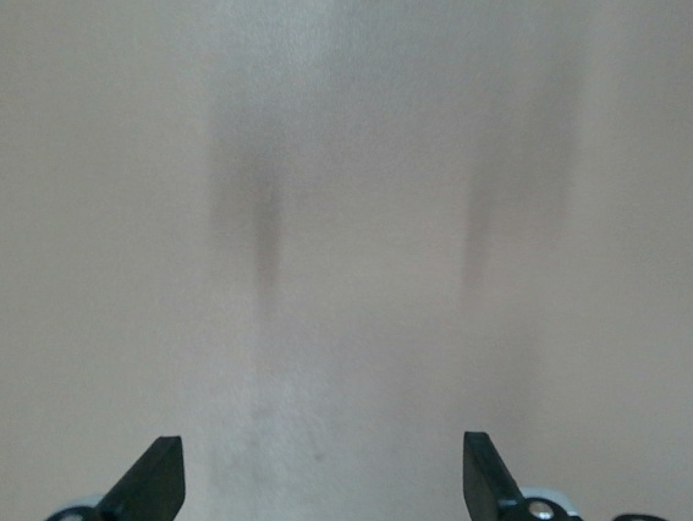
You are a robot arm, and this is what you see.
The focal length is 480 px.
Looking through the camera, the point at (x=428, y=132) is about 21cm away.
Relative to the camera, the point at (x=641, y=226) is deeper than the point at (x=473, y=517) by 8cm.
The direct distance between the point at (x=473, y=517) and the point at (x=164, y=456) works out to 9cm.
